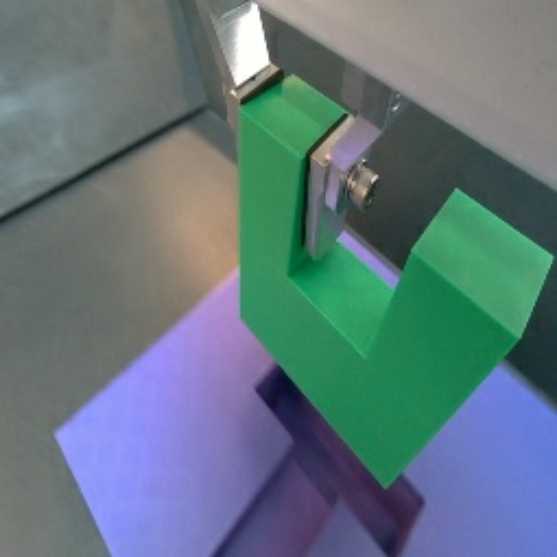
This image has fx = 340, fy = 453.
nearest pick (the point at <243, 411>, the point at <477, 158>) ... the point at <243, 411>
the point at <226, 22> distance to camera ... 12 centimeters
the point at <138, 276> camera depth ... 32 centimeters
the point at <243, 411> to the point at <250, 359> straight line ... 3 centimeters
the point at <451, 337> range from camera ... 10 centimeters
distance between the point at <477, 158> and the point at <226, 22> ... 24 centimeters
